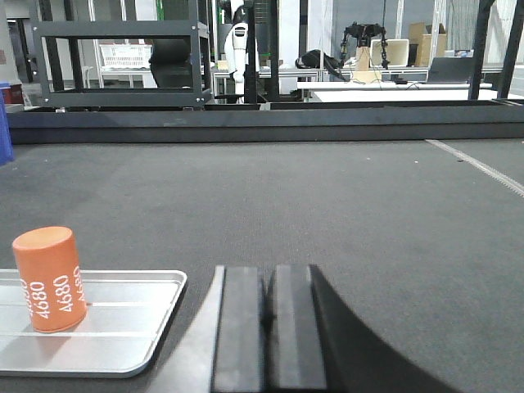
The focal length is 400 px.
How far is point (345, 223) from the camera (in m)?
0.552
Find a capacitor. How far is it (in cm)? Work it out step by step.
Location: (49, 277)
Opposite edges: (40, 228), (65, 330)
Size in the image = √((65 - 40)² + (330 - 228)²) = 105 px
Actual size ≈ 9.2 cm
Depth = focal length · actual size / size in the image = 400 · 9.2 / 105 = 35.0 cm
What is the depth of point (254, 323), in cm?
8.5
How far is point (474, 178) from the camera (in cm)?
71.6
